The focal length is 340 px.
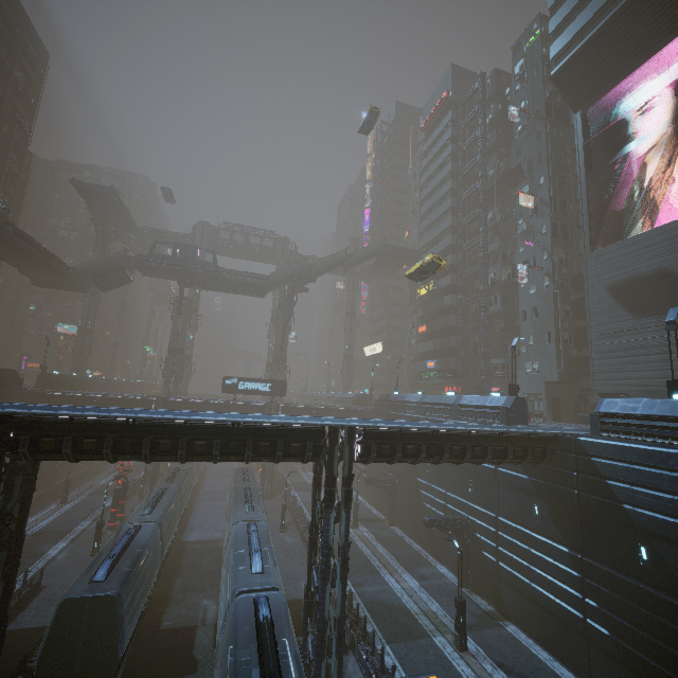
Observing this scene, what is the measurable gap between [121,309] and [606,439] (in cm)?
8484

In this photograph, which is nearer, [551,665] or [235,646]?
[235,646]

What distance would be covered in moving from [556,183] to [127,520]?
57.8 m

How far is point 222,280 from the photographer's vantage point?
1954 inches

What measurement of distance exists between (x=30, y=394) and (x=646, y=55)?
6606 cm

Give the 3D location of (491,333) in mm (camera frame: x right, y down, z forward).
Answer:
(20320, -779, 45312)

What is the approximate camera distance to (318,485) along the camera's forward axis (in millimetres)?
18156

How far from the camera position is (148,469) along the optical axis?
130ft

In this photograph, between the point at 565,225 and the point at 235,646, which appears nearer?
the point at 235,646

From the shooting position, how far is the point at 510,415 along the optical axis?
24.2 m

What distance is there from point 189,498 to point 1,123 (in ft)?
173

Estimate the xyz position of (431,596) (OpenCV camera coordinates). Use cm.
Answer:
(646, 1798, 2362)

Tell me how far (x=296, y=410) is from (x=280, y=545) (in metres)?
17.6

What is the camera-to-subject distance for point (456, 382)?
151 feet

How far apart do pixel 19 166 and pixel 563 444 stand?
225ft

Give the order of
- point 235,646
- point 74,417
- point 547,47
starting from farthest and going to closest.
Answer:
point 547,47 → point 235,646 → point 74,417

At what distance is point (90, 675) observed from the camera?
13453mm

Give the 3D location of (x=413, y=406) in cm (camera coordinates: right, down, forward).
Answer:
(812, 731, 3684)

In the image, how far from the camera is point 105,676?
13.6m

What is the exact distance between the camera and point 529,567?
20.4 metres

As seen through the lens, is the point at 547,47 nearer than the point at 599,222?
No

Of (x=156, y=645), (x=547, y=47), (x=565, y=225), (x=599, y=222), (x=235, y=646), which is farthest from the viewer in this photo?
(x=547, y=47)

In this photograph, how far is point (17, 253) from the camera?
35875 millimetres
